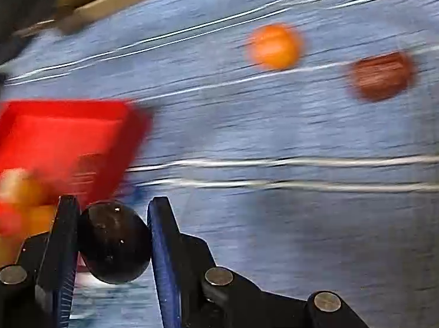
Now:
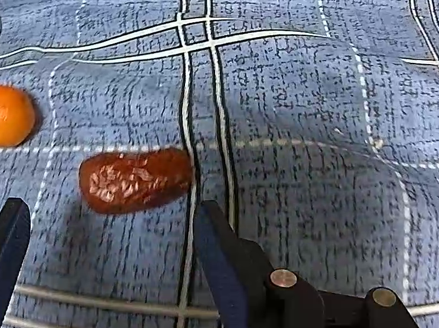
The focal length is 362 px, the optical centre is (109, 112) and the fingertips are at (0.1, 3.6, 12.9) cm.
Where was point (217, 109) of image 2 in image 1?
[423, 28]
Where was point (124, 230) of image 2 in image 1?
[381, 112]
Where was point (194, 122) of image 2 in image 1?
[412, 36]
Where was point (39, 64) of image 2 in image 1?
[288, 12]
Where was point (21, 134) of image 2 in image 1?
[295, 59]
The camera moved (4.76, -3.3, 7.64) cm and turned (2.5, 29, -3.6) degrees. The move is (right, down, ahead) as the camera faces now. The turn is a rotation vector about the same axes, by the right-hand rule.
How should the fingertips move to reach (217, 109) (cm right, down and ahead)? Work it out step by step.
In image 1: (423, 28)
Lens distortion: too large to triangulate
Depth ≈ 15.1 cm
Right of the camera = (x - centre x) × depth / focal length = (217 - 109) × 15.1 / 362 = 4.5 cm
Down from the camera = (y - centre y) × depth / focal length = (109 - 112) × 15.1 / 362 = -0.1 cm
From the fingertips = (right, down, depth) - fingertips = (4.5, -0.1, 15.1) - (0.1, 3.6, 12.9) = (4.4, -3.7, 2.2) cm
Would the fingertips close on that exact spot? no
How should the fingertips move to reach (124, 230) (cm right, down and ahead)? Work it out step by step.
In image 1: (381, 112)
Lens distortion: large, but it mostly cancels out here
Without the rotation = (381, 112) rotated by (-2.5, -29, 3.6) degrees = (159, 135)
Disparity in y = 135 - 230 = -95 px
Pixels from centre = 135 - 112 = 23 px
Depth = (focal length × move down - pixels from centre × move ahead) / disparity = (362 × (-3.3) - 23 × 7.64) / (-95) = (-1194.6 - 175.72) / (-95) = -1370.32 / (-95) = 14.4 cm
Right of the camera ≈ 0.6 cm
Down from the camera ≈ 4.9 cm
From the fingertips = (right, down, depth) - fingertips = (0.6, 4.9, 14.4) - (0.1, 3.6, 12.9) = (0.5, 1.3, 1.5) cm
Would the fingertips close on that exact spot? maybe
